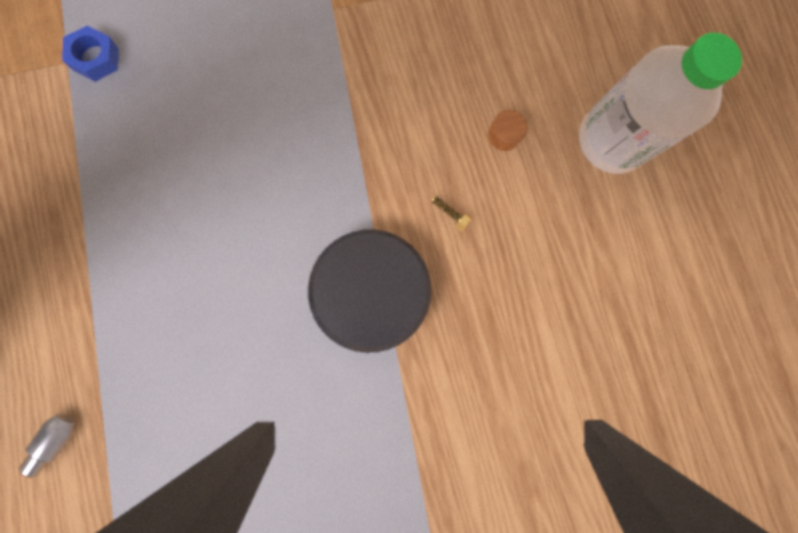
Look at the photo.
**Question:** Starting from the current fingertip position, how should the arm move in the gripper frame to reach the cylinder at (507, 130) (m)? Digits only. Positive means right and up and forward.
**Answer:** +0.060, +0.083, +0.335

**Question:** For the fingers to point straight at the bottle at (659, 103), how much horizontal and vertical travel is needed (m)? Digits only. Positive means right and up.
**Answer:** +0.145, +0.094

**Question:** Estimate the vertical offset, in the end effector's frame, from the end-effector axis to the plug at (47, 444). In m, please. Digits only. Use signs: + is up.
**Answer:** -0.122

**Question:** tcp to the surface at (180, 273) along the approach axis, how far
In m, please. Digits only.
**Answer:** 0.299

**Question:** Determine how far the end effector tips are from the nut at (86, 42). In m, please. Digits only.
**Answer:** 0.443

**Question:** Work out how far the gripper fingertips are from the can at (368, 290). In m, please. Digits only.
**Answer:** 0.281

